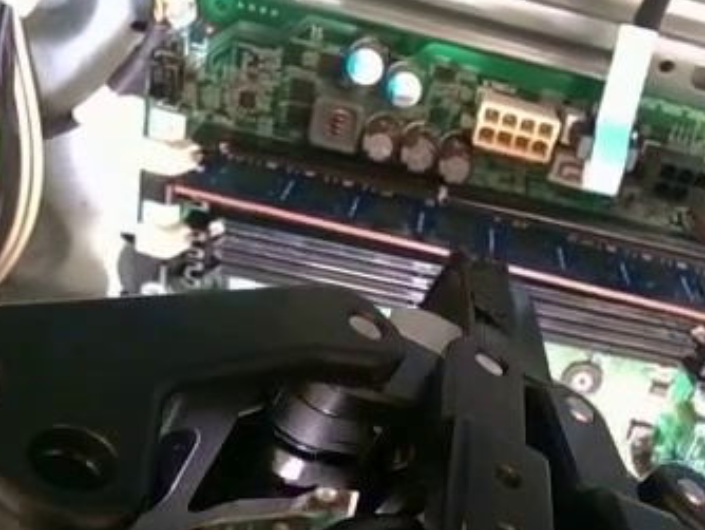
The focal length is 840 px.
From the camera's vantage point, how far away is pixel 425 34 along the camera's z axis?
0.642ft

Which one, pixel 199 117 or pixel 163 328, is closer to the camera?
pixel 163 328

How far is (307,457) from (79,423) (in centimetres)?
3.9

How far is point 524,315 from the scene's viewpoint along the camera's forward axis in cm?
14.5

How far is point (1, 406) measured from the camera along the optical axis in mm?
72

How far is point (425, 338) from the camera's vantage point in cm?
13.1

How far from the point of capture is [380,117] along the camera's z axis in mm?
201

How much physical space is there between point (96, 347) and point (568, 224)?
0.460 feet

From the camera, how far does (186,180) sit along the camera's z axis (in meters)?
0.188

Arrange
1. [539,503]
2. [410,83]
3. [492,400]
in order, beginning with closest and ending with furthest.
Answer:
[539,503] < [492,400] < [410,83]

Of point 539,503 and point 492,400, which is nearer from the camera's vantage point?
point 539,503

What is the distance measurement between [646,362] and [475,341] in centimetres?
10.9

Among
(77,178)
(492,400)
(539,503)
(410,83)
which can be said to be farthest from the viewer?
(77,178)

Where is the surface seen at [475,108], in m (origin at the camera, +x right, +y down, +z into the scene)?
(0.029, -0.036, 0.196)

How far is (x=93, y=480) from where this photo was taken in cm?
7.2

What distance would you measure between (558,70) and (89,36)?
0.366 feet

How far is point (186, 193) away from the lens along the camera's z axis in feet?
0.607

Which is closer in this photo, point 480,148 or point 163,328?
point 163,328

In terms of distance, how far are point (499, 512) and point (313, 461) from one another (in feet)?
0.105

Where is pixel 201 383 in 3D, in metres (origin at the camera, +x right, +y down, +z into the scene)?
(-0.015, 0.012, 0.088)

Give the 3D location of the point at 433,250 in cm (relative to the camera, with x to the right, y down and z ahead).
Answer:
(1.8, -0.3, 18.4)

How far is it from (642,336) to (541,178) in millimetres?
52

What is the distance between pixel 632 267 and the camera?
0.188 m
